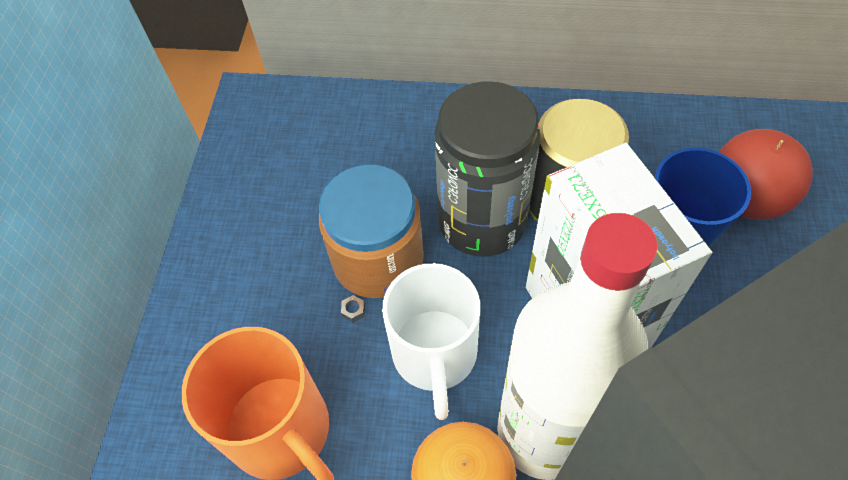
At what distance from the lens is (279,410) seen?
57.4cm

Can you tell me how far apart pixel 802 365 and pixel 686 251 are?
0.196 meters

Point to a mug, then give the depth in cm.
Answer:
(433, 322), 60.8 cm

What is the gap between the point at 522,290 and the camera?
2.048 feet

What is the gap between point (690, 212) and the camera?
644mm

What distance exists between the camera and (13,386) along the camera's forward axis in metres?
0.573

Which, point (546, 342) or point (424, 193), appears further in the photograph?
point (424, 193)

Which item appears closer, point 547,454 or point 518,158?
point 547,454

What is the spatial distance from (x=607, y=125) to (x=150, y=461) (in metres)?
0.457

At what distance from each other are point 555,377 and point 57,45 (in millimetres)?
505

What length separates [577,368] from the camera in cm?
36.5

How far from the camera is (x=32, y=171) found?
1.899ft

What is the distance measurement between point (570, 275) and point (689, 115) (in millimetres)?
304

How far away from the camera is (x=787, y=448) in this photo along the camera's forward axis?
239 mm

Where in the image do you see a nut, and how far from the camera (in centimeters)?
[349,303], 61.9 centimeters

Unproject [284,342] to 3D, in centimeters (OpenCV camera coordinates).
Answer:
(-9.8, 7.2, 49.4)

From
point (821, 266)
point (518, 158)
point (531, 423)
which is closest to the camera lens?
point (821, 266)

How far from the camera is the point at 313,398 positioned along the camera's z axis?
509mm

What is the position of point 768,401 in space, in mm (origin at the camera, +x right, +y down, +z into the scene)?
(121, 57, 247)
